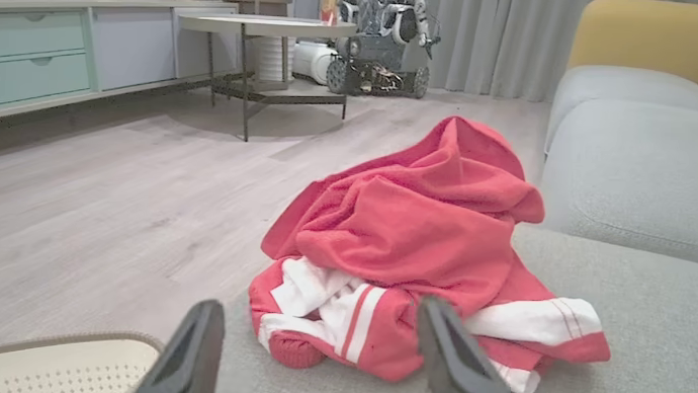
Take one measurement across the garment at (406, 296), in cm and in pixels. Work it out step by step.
Actual size ≈ 16.4 cm
Edge pixels: (276, 359), (510, 247)
Apparent size = √((510 − 276)² + (359 − 247)²) = 259 px
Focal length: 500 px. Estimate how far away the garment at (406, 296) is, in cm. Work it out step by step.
Depth = focal length × actual size / apparent size = 500 × 16.4 / 259 = 31.7 cm
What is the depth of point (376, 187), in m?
0.308
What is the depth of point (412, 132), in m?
2.382
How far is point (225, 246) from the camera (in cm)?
124.5
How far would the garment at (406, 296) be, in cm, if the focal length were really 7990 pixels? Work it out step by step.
Depth = focal length × actual size / apparent size = 7990 × 16.4 / 259 = 505.9 cm
